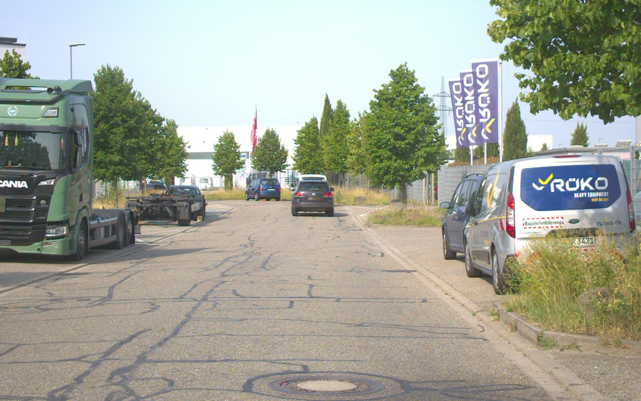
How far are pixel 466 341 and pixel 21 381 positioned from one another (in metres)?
4.40

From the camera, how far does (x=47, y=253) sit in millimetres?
23315

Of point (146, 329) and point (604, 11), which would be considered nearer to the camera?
point (604, 11)

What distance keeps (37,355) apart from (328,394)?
3.31m

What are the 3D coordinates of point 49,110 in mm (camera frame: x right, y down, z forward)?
(-5477, -1801, 23504)

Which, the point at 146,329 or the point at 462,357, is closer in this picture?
the point at 462,357

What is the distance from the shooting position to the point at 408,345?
10973mm

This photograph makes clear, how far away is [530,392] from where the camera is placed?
27.6ft

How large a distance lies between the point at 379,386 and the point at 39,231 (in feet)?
52.0

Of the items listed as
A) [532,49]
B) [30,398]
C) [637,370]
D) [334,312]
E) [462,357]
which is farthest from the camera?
[334,312]

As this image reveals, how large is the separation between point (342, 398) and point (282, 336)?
321 cm

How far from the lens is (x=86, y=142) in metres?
23.8

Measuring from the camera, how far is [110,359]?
33.2 ft

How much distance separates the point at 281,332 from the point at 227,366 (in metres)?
2.22

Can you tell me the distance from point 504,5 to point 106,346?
5.20 meters

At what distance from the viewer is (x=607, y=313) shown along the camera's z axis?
10.2 metres

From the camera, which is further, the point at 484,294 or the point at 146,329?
the point at 484,294

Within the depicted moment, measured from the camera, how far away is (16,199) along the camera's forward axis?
23.3 m

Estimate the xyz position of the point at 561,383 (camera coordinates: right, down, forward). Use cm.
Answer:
(185, 140, 893)

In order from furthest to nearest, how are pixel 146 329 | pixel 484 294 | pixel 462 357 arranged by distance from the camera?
pixel 484 294
pixel 146 329
pixel 462 357

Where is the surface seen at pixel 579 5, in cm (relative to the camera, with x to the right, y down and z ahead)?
(269, -201, 1207)

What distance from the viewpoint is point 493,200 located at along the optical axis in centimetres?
1664

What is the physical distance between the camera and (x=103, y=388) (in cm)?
858
